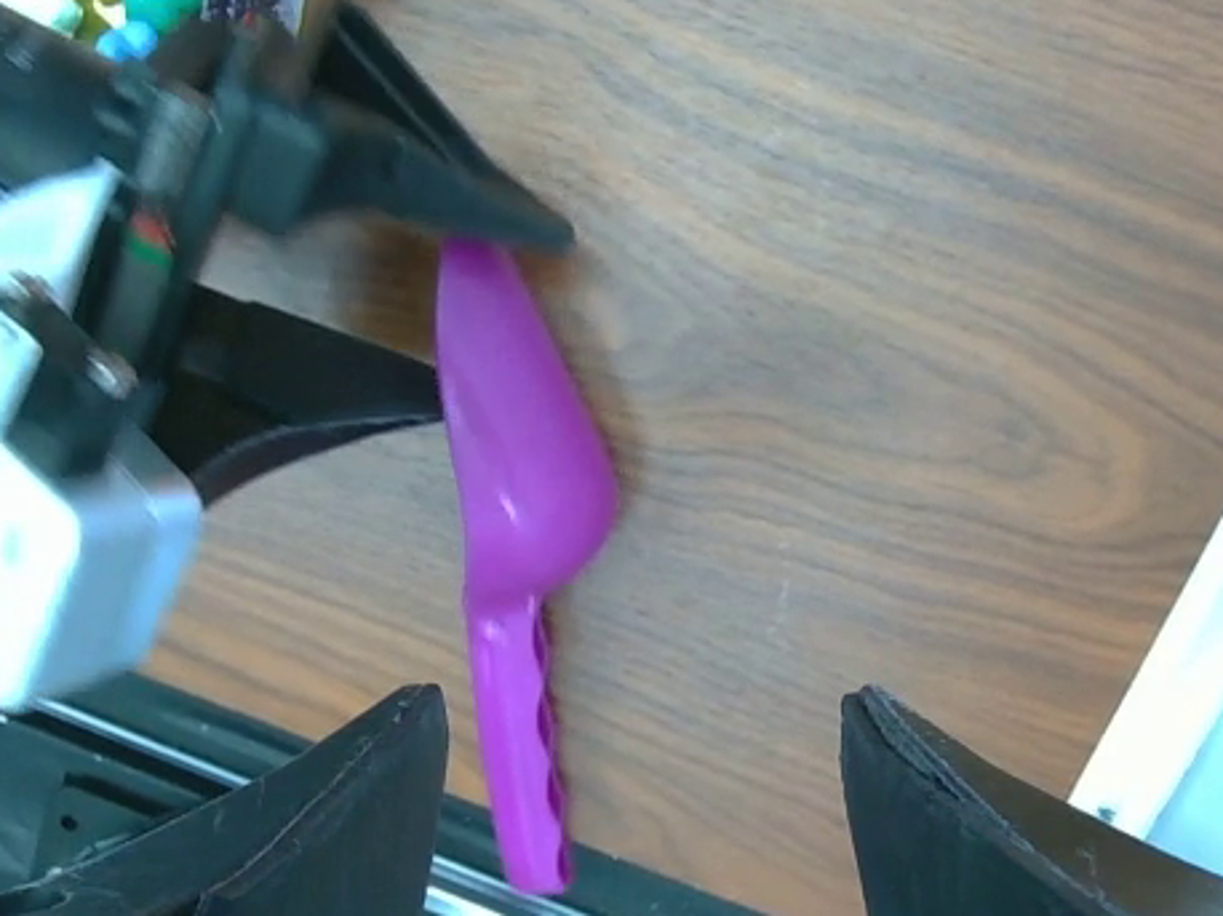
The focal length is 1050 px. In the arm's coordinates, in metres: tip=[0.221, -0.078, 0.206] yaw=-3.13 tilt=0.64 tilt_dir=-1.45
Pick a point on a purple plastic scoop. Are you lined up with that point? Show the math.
Purple plastic scoop: at (535, 482)
Going straight down, the gripper lands at: (694, 491)
Error right in the image ≈ -0.043 m
Error up in the image ≈ 0.009 m
Image right, in the arm's axes = (cos(yaw), sin(yaw)) = (cos(-3.13), sin(-3.13)) = (-1.000, -0.012)
Image up, in the arm's axes = (-sin(yaw), cos(yaw)) = (0.012, -1.000)
Move = error right * image right + error up * image up = -0.043 * (-1.000, -0.012) + 0.009 * (0.012, -1.000) = (0.043, -0.008) m
Goal = tip + move = (0.221, -0.078) + (0.043, -0.008) = (0.264, -0.086) m
Length of the move = sqrt(0.043^2 + (-0.008)^2) = 0.044 m
Lined up (within 0.02 m)? 0.044 >= 0.02, so no
